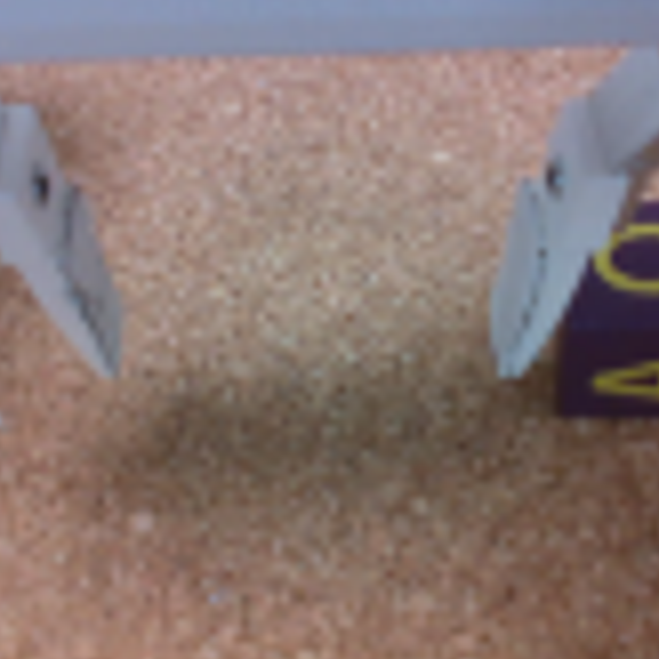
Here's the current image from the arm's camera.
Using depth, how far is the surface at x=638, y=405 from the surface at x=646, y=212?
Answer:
Around 4.2 centimeters
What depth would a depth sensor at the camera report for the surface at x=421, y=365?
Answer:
Around 20.8 centimeters
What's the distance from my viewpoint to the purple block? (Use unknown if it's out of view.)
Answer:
Around 17.0 centimeters
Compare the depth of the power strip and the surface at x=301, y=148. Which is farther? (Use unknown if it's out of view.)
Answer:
unknown
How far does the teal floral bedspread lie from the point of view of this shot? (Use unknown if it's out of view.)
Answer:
unknown
